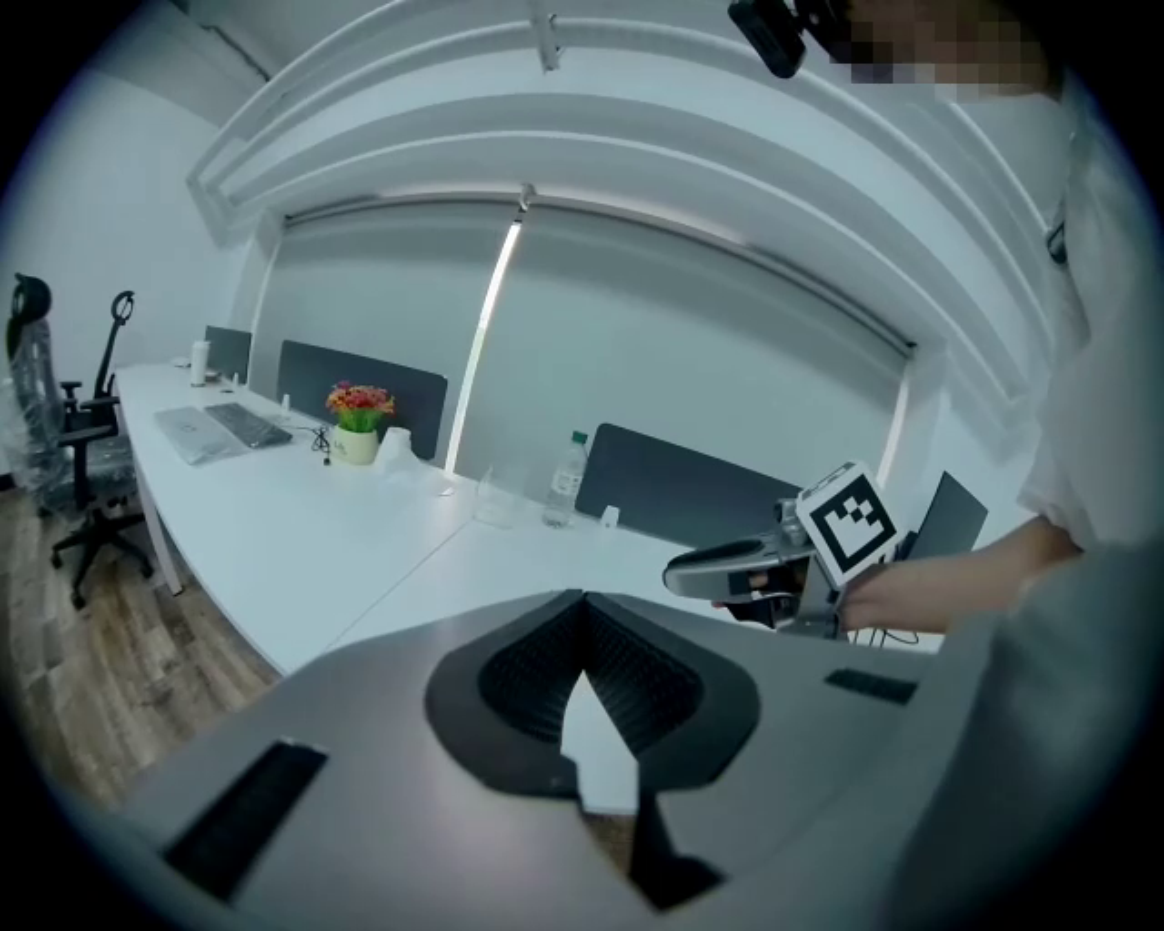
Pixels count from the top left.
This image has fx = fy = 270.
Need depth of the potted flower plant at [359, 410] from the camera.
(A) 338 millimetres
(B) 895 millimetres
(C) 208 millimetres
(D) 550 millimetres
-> D
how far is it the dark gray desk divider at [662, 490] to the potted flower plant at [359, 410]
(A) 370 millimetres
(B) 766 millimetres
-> B
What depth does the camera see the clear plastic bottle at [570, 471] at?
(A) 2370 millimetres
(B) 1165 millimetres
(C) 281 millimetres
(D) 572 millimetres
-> D
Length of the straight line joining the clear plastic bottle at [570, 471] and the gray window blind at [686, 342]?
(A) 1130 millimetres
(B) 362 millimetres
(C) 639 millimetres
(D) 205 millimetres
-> C
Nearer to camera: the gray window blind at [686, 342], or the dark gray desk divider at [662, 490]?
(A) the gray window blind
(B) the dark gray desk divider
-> B
